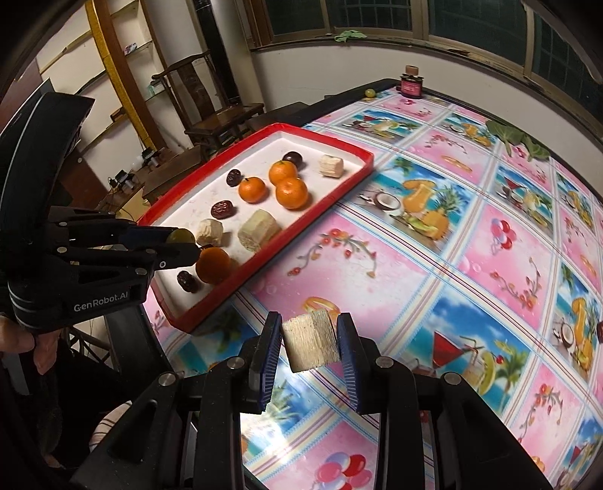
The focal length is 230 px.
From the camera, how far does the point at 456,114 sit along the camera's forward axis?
385 mm

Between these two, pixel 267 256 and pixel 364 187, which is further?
pixel 364 187

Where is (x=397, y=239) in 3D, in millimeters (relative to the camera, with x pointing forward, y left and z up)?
(227, -92, 20)

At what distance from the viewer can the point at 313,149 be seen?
335 millimetres

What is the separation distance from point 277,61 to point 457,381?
6.850 ft

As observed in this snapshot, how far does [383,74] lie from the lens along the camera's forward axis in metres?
1.007

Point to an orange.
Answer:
[213,265]

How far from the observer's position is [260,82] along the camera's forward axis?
1.636 metres

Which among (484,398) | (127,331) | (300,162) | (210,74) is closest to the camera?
(484,398)

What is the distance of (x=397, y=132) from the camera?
13.63 inches

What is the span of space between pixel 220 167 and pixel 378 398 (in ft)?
1.206

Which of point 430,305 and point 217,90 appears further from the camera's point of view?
point 217,90

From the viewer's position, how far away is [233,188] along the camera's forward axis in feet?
1.014

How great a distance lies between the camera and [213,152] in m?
1.279

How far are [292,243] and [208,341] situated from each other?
5.15 inches

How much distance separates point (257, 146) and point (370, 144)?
0.188 metres

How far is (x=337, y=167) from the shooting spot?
0.271m

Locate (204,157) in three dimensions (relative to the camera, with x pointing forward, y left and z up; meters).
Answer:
(1.048, 0.540, 0.535)
